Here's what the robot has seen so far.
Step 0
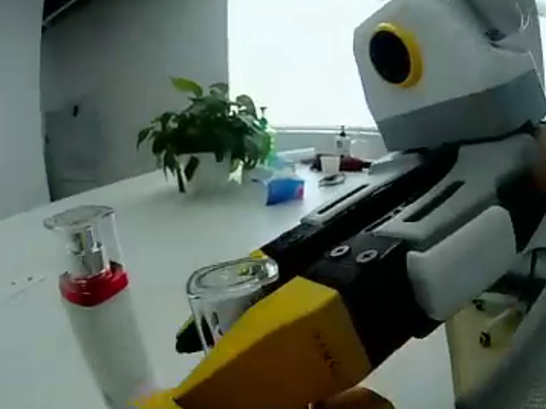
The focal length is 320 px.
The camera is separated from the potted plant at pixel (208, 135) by 890 millimetres.
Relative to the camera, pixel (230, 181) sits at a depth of 977 millimetres.
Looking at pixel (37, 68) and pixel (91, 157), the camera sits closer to pixel (37, 68).
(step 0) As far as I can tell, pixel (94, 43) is 2702 millimetres from the camera.
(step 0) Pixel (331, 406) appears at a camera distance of 83 millimetres.
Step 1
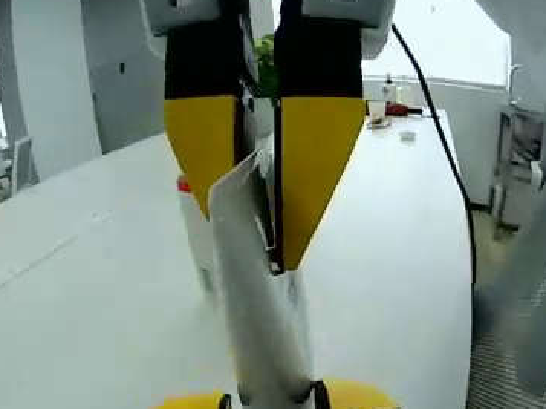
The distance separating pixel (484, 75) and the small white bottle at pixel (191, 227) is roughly 2398 millimetres.
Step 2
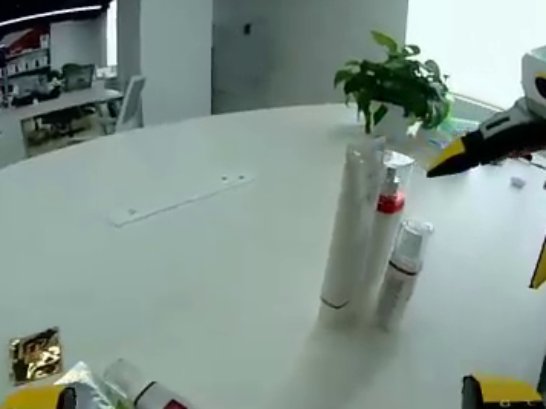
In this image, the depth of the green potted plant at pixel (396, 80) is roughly 893 millimetres.
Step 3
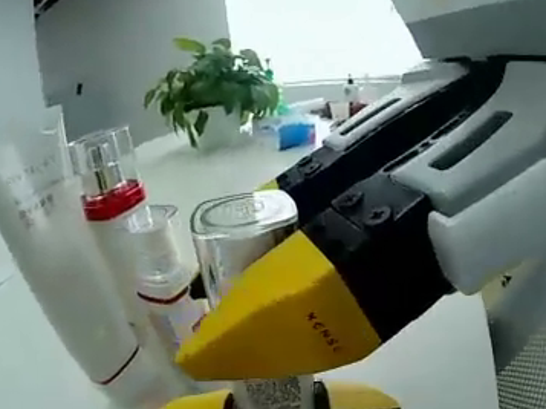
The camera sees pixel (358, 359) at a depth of 64 millimetres.
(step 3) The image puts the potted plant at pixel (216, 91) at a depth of 845 millimetres.
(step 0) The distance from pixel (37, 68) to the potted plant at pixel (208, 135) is 2587 millimetres.
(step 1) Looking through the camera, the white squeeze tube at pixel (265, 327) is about 80 millimetres away.
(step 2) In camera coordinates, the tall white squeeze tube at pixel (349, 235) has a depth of 258 millimetres.
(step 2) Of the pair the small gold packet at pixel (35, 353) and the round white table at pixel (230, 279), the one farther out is the round white table.
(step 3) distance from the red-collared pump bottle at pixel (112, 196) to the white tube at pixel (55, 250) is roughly 47 millimetres
